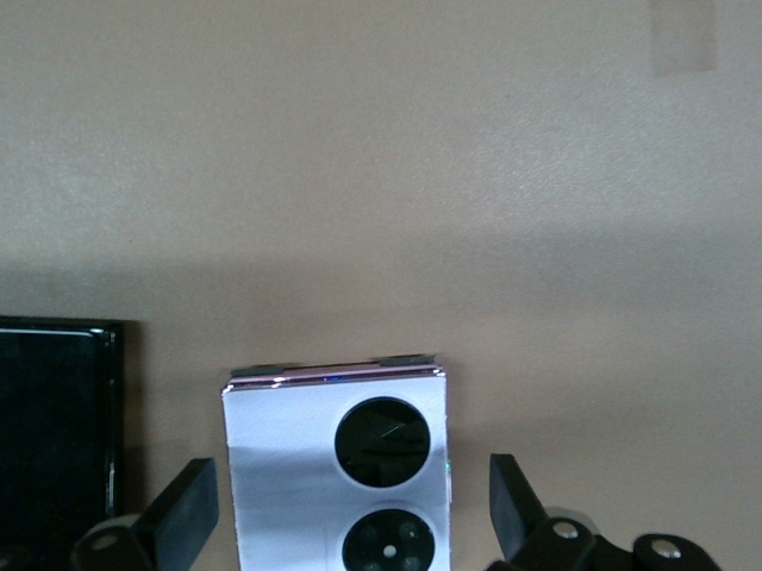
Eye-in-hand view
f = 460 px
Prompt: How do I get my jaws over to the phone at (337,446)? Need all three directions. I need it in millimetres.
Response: 5 mm left, 11 mm up and 10 mm back.

